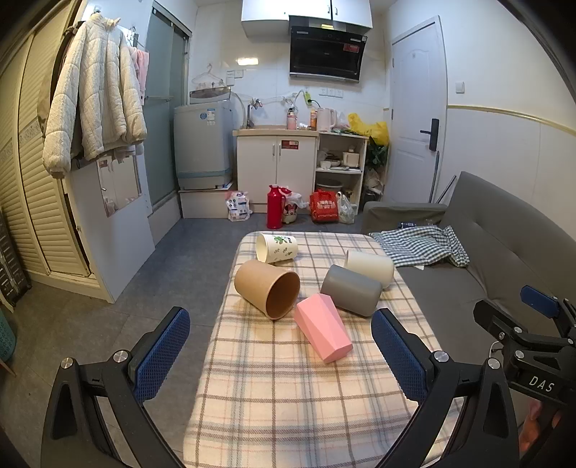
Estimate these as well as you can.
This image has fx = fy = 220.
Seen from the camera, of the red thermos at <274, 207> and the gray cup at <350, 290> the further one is the red thermos.
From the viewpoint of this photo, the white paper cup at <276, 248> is 19.0in away.
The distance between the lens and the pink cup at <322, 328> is 11.6in.
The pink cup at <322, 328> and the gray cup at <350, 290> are 3.9in apart.
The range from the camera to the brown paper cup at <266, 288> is 13.1in.
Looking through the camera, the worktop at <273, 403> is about 9.4in away.
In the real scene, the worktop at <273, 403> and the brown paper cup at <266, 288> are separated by 6.8in, point to point.
